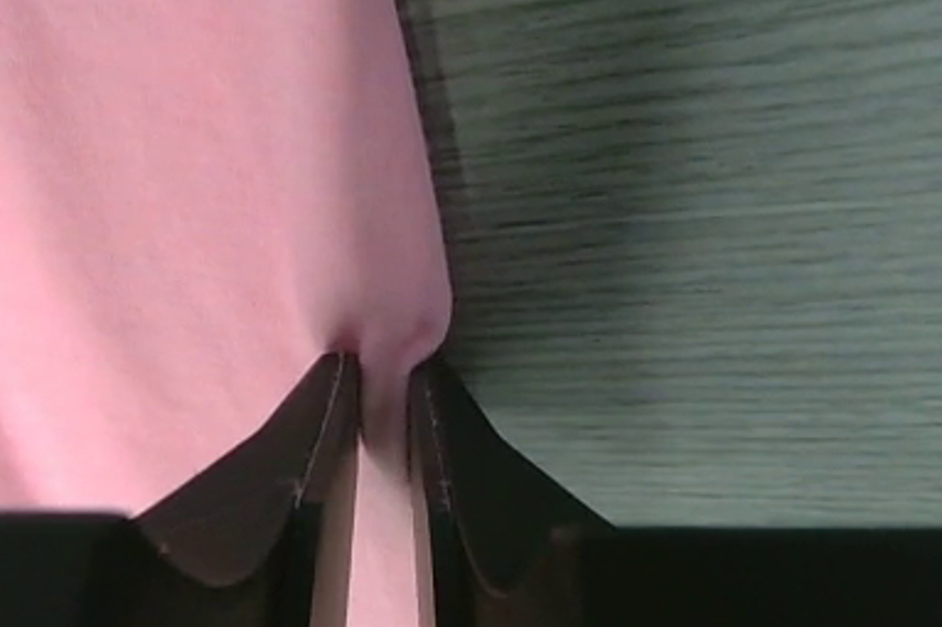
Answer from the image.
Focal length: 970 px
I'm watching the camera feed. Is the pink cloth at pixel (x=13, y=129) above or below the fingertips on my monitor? above
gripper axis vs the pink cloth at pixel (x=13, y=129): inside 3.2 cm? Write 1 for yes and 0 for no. 0
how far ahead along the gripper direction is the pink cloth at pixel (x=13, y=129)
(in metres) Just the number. 0.03
